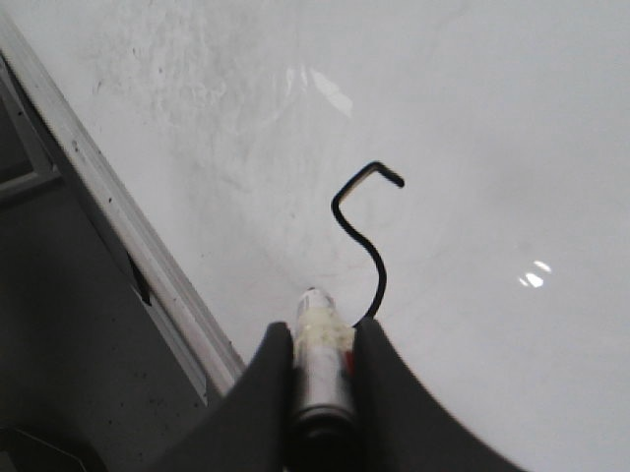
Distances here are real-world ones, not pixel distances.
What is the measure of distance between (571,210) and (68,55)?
298 mm

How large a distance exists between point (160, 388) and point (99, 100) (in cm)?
88.5

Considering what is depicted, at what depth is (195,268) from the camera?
25.3 centimetres

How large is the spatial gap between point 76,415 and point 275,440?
1130 millimetres

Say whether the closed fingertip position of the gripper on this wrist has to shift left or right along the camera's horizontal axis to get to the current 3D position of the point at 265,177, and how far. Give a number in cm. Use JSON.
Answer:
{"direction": "left", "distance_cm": 2.7}

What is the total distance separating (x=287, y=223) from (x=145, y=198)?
0.309ft

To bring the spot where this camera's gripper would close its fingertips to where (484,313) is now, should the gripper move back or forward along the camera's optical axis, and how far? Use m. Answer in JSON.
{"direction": "forward", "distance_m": 0.069}

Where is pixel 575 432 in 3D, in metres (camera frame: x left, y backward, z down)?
(-0.090, -0.171, 0.073)

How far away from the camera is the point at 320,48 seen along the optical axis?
0.22 meters

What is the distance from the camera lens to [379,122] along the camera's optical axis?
20.8 centimetres

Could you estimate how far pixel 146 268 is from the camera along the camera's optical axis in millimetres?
262

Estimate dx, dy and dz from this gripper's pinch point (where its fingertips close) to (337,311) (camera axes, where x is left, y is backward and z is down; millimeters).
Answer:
(-7, -99, 7)

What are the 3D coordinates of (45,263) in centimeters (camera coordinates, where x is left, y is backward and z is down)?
(67.0, -119.3, 9.2)

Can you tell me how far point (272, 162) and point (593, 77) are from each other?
0.14 meters

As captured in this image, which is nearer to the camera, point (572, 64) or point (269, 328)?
point (572, 64)

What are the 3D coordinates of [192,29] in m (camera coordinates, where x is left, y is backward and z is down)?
(0.067, -0.258, -0.104)

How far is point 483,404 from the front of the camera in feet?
0.61

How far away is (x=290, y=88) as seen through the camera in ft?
0.75

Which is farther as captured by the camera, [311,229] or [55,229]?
[55,229]

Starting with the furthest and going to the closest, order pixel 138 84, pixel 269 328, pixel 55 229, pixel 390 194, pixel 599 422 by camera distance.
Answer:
pixel 55 229
pixel 138 84
pixel 269 328
pixel 390 194
pixel 599 422

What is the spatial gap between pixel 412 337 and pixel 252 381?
0.414 feet

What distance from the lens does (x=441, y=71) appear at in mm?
195

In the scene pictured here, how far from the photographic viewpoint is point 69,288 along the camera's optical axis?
1161 mm

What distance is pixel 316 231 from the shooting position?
222mm

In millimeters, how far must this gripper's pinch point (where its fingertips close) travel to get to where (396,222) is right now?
98

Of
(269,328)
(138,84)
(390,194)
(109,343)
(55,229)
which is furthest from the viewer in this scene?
(55,229)
